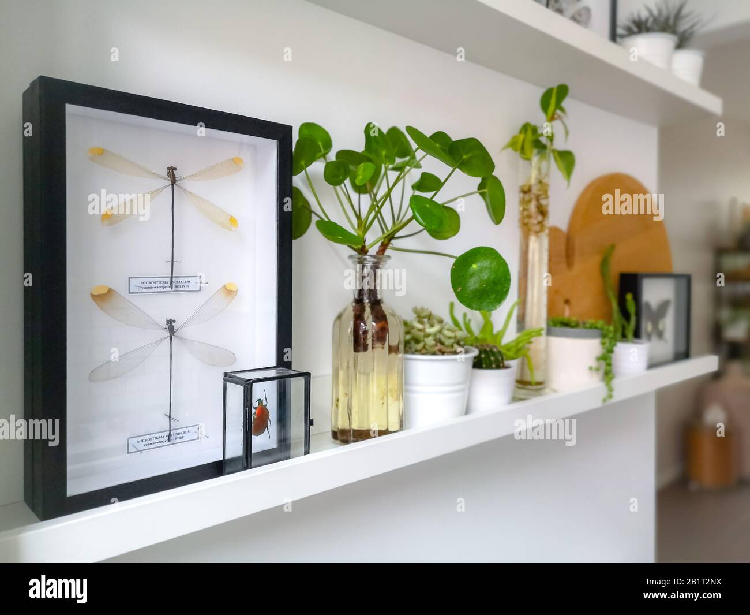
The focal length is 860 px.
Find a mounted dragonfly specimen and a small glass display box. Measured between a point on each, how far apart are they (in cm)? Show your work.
Mounted dragonfly specimen: at (172, 332), depth ≈ 82.0 cm
Small glass display box: at (265, 417), depth ≈ 83.6 cm
Offset in the image plane ≈ 11.9 cm
Depth offset = 83.6 - 82.0 = 1.6 cm
Straight-line distance = √(offset in the image plane² + depth offset²) = √(11.9² + 1.6²) = 12.0 cm
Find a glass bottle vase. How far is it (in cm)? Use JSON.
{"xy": [534, 269], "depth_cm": 121.5}
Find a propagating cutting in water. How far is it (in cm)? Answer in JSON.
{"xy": [400, 211], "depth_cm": 99.2}
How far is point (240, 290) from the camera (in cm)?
86.6
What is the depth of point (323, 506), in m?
1.023
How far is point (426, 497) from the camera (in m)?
1.130
